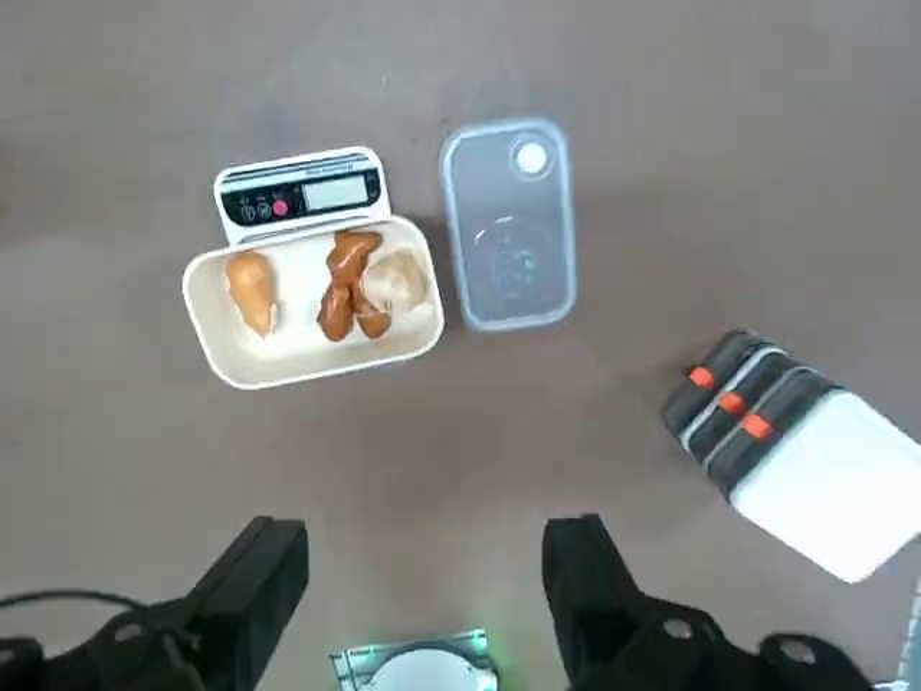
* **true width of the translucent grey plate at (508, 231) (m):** 0.12
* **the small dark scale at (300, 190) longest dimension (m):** 0.15
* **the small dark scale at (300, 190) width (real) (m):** 0.06
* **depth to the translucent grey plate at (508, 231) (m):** 0.53
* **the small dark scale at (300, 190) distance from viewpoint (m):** 0.49
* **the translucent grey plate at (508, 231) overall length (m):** 0.19
